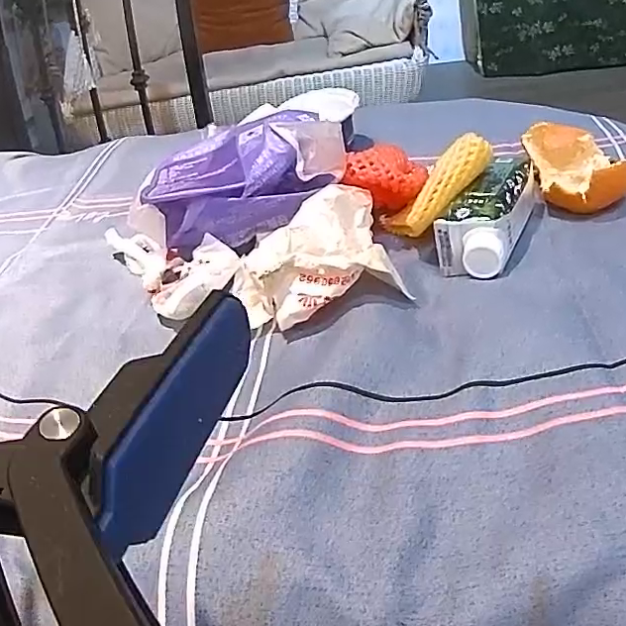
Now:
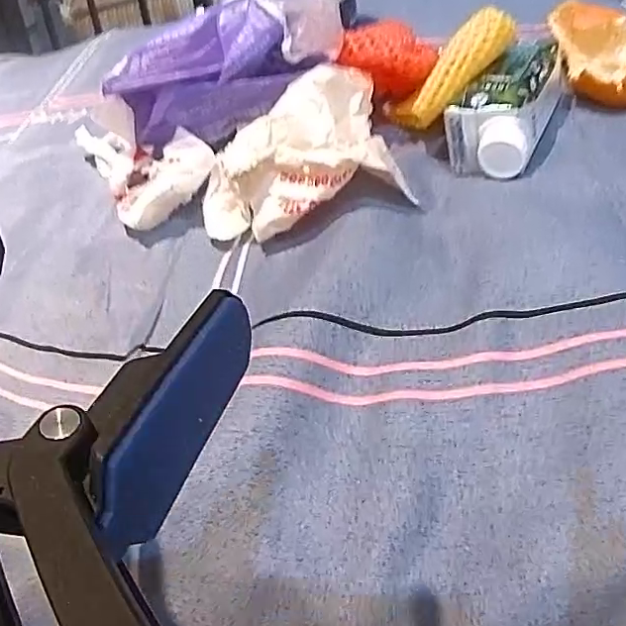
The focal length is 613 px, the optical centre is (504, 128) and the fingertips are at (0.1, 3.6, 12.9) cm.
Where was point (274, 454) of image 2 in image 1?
[306, 489]
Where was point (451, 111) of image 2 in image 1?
[439, 223]
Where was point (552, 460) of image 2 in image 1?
[524, 491]
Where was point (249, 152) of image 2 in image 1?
[272, 256]
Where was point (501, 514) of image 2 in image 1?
[485, 531]
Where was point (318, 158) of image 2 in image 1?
[331, 262]
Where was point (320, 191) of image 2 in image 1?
[333, 289]
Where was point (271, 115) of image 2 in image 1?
[290, 226]
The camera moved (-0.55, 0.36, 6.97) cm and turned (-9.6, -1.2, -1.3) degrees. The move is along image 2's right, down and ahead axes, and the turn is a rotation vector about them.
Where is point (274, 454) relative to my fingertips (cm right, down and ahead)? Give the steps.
Match in image 1: (306, 489)
Lens distortion: too large to triangulate
Depth by eye ≈ 18.5 cm
Right of the camera ≈ -8.2 cm
Down from the camera ≈ 11.6 cm
From the fingertips = (right, down, depth) - fingertips = (-8.2, 11.6, 18.5) - (0.1, 3.6, 12.9) = (-8.3, 8.0, 5.6) cm
Is that point where the fingertips would close? no
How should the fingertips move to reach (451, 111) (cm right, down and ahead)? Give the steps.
Match in image 1: (439, 223)
Lens distortion: small
With the camera's turn undone = (439, 223) rotated by (9.6, 1.2, 1.3) degrees = (452, 118)
Shift in y = 118 - 111 = 7 px, too small to triangulate
Depth by eye ≈ 35.8 cm
Right of the camera = (x - centre x) * depth / focal length = (451 - 504) * 35.8 / 613 = -3.1 cm
Down from the camera = (y - centre y) * depth / focal length = (111 - 128) * 35.8 / 613 = -1.0 cm
From the fingertips = (right, down, depth) - fingertips = (-3.1, -1.0, 35.8) - (0.1, 3.6, 12.9) = (-3.2, -4.6, 22.9) cm
Is that point where the fingertips would close? no
